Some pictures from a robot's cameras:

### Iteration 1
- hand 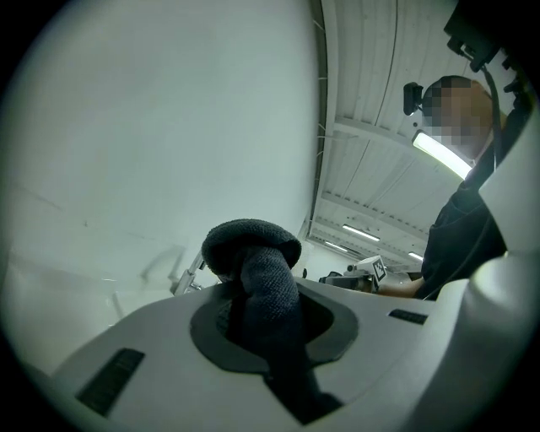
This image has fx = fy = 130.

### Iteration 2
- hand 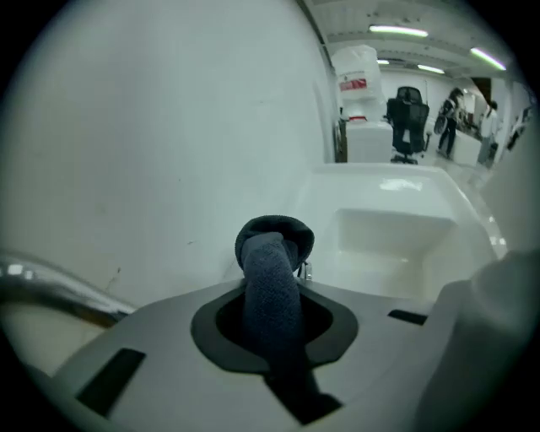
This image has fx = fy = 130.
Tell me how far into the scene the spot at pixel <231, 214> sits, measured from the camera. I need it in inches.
7.7

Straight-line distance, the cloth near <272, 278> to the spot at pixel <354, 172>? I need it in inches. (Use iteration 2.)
17.5

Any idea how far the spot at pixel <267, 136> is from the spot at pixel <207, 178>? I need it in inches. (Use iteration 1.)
16.7

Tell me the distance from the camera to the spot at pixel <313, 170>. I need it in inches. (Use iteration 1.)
83.8

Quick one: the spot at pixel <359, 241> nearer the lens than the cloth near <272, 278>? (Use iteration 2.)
no

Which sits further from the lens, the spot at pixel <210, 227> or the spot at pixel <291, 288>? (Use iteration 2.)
spot at pixel <210, 227>

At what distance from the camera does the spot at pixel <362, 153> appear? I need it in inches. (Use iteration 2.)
26.6

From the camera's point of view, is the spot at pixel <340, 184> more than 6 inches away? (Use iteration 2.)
yes

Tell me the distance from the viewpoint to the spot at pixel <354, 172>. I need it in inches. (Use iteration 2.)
14.5

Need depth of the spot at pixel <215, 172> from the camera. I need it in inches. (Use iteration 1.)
17.4

